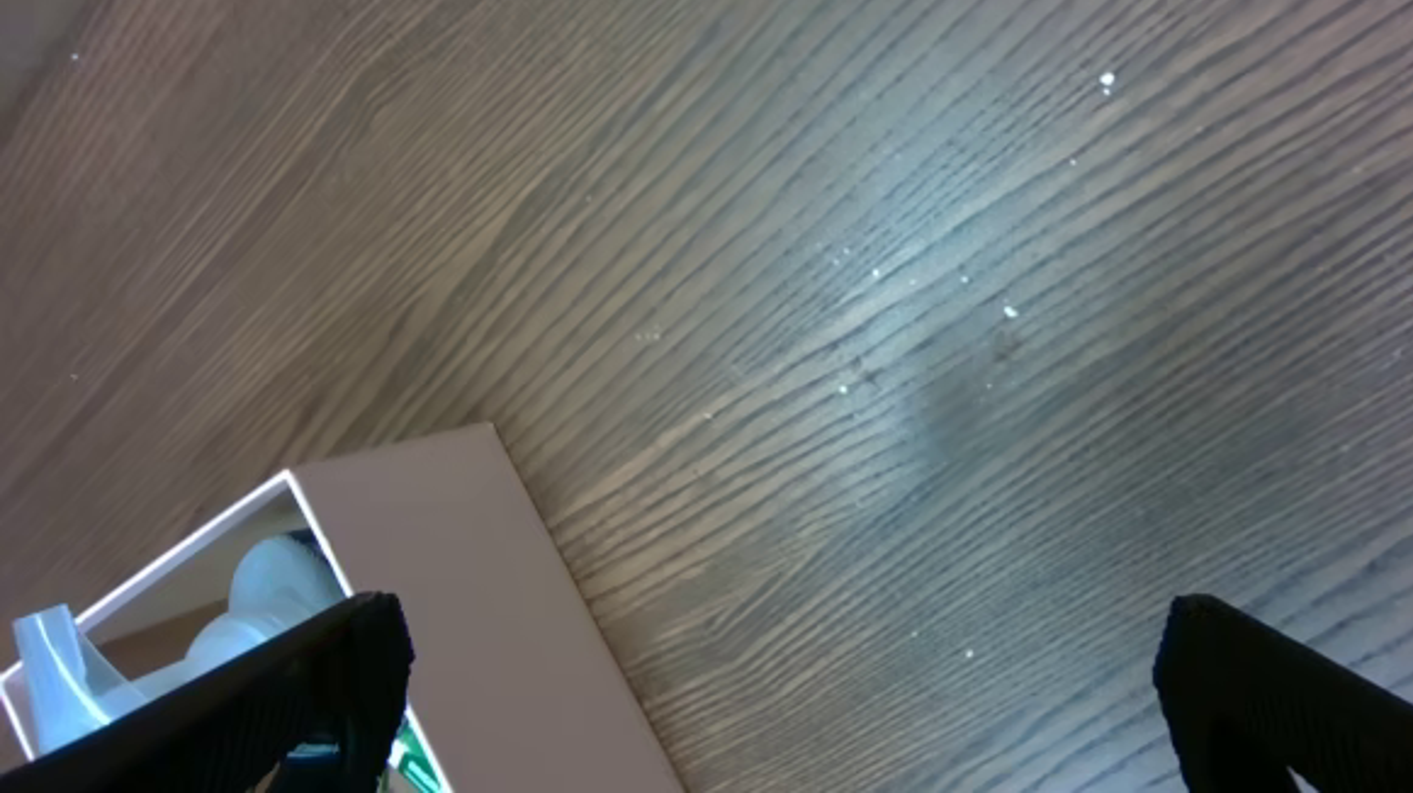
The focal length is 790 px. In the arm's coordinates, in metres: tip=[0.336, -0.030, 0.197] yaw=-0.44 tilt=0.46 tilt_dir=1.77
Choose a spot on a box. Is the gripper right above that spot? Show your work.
Box: pixel (526, 721)
Where the gripper would land: (933, 410)
Error right in the picture ≈ -0.139 m
Error up in the picture ≈ -0.112 m
Picture right, in the arm's axes = (cos(yaw), sin(yaw)) = (cos(-0.44), sin(-0.44)) = (0.905, -0.426)
Picture up, in the arm's axes = (-sin(yaw), cos(yaw)) = (0.426, 0.905)
Move = error right × picture right + error up × picture up = -0.139 × (0.905, -0.426) + (-0.112) × (0.426, 0.905) = (-0.174, -0.042) m
Goal = tip + move = (0.336, -0.030) + (-0.174, -0.042) = (0.162, -0.072) m
Distance to move = √((-0.174)² + (-0.042)²) = 0.179 m
Lined up (within 0.02 m)? 0.179 ≥ 0.02, so no
